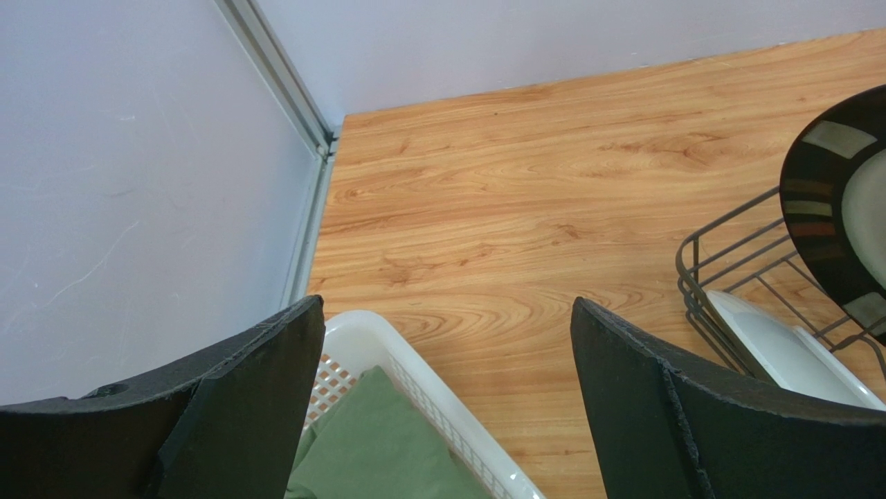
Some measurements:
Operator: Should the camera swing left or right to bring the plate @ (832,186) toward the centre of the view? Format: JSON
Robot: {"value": "right"}
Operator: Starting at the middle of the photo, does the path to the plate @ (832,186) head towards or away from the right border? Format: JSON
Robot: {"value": "towards"}
